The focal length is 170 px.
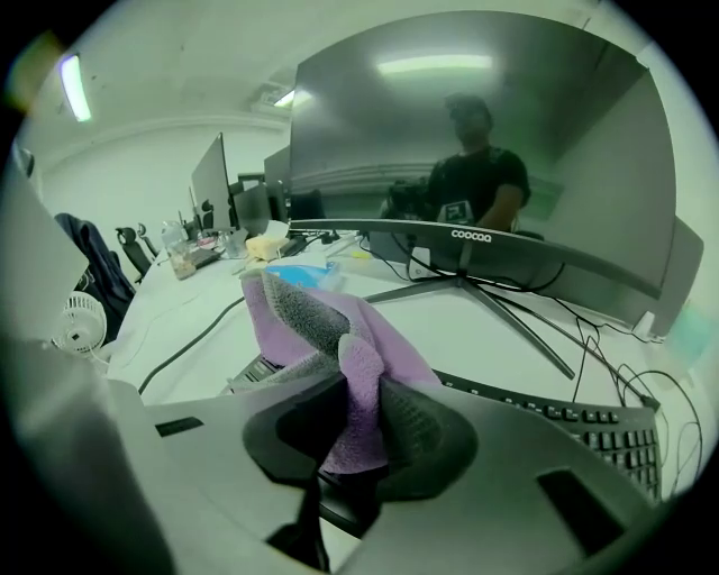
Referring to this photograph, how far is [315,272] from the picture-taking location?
0.859 ft

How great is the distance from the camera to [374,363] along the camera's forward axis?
9.8 cm

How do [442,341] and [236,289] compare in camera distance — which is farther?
[236,289]

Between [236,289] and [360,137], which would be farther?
[236,289]

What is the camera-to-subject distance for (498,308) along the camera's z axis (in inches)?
8.31

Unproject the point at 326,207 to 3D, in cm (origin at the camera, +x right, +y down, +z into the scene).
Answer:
(-6.0, -13.5, 25.6)

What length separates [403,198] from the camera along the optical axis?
0.194 meters

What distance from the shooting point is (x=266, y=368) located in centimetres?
14.6

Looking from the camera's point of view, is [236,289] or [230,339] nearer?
[230,339]

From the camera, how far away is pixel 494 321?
20.8cm

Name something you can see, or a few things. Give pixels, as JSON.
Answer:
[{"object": "cloth", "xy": [326, 325]}]

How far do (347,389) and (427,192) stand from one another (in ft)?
0.694

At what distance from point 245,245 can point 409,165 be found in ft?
2.660

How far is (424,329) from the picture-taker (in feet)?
0.698

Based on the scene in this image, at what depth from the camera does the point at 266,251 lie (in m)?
0.489

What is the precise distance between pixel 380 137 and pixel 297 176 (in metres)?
0.169

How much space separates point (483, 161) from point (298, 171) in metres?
0.288

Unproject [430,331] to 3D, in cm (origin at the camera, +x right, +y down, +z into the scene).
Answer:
(8.6, 5.3, 20.8)
